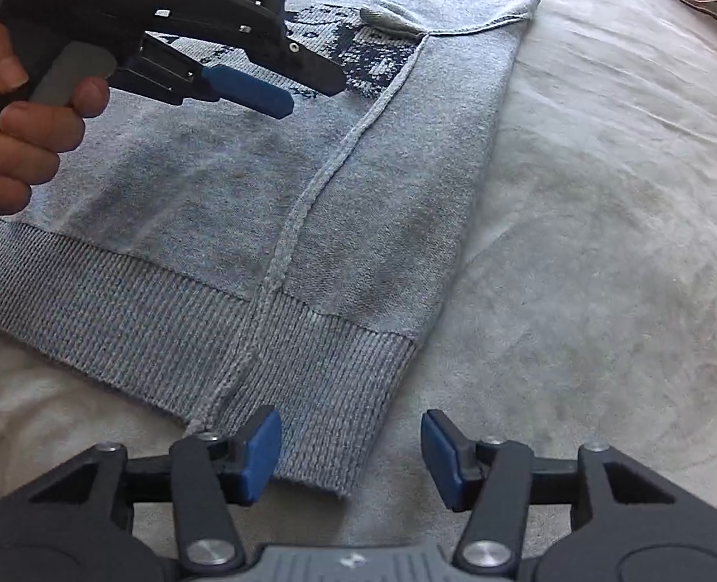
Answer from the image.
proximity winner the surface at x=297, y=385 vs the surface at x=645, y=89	The surface at x=297, y=385.
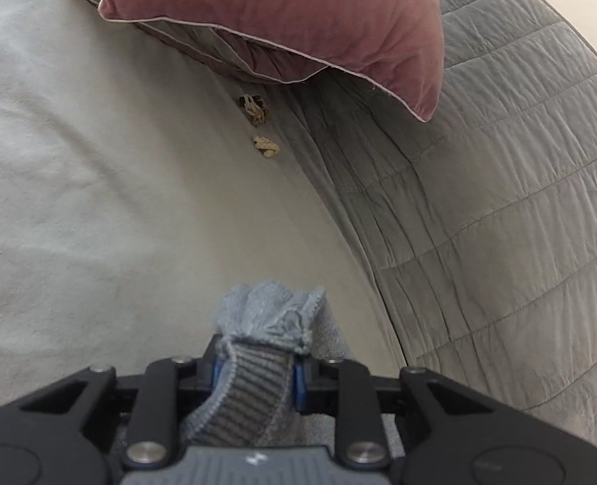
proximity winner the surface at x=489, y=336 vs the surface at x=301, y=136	The surface at x=489, y=336.
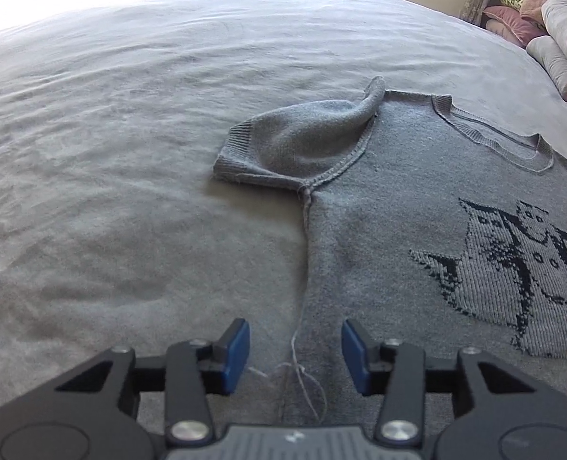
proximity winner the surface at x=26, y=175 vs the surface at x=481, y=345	The surface at x=481, y=345.
